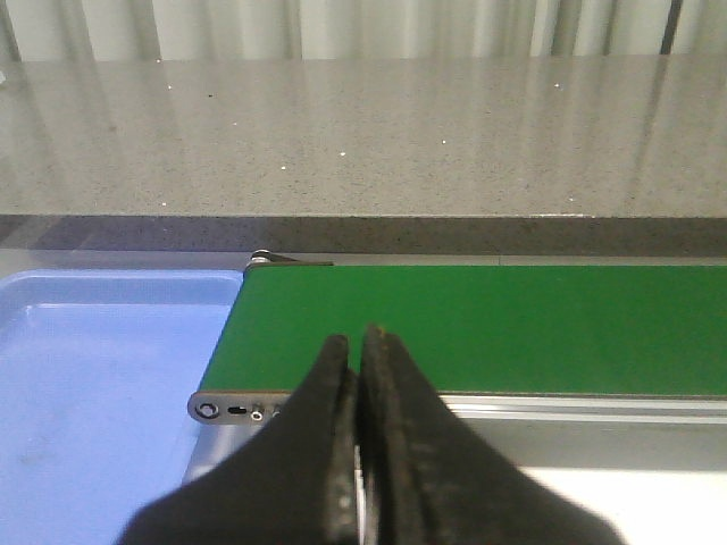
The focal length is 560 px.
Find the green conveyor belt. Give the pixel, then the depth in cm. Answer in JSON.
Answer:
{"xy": [511, 329], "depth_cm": 40.8}

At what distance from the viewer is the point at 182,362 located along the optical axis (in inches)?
19.18

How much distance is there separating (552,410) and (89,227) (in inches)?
17.43

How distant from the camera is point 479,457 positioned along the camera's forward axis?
2.87 inches

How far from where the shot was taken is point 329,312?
0.43 meters

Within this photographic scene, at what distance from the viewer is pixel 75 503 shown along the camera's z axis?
37.1 cm

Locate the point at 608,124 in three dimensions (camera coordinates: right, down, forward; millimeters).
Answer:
(311, -157, 716)

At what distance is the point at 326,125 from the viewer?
747 mm

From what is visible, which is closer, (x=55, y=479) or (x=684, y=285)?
(x=55, y=479)

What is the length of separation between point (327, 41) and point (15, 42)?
61.9 centimetres

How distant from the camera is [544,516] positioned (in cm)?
6.1

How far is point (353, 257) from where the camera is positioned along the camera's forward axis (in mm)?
540

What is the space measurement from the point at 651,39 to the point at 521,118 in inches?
19.33

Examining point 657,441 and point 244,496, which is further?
point 657,441

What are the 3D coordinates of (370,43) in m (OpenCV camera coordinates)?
(0.012, -0.397, 1.090)

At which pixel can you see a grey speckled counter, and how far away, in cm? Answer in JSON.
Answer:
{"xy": [364, 136], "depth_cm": 70.3}

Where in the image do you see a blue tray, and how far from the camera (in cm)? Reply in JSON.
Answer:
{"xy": [92, 387], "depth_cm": 46.4}

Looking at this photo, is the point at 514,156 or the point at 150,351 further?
the point at 514,156

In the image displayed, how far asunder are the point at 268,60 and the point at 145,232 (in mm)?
673

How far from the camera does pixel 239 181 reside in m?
0.59
